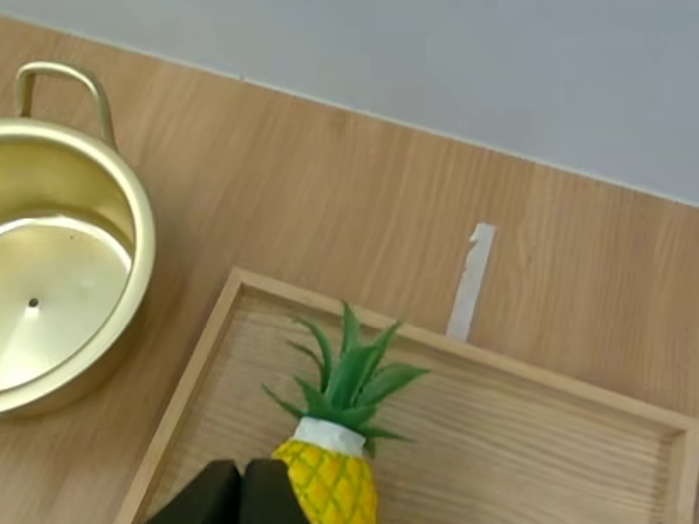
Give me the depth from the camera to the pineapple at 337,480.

Around 28.0 cm

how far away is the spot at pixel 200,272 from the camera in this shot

Around 39.6 cm

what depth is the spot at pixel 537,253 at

Around 41.3 cm

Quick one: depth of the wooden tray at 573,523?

Around 32.8 cm

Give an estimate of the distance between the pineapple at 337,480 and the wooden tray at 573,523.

Around 13.3 cm

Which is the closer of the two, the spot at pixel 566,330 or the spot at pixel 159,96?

The spot at pixel 566,330

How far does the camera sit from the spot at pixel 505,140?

Around 43.9 cm

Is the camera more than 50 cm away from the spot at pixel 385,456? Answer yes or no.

No

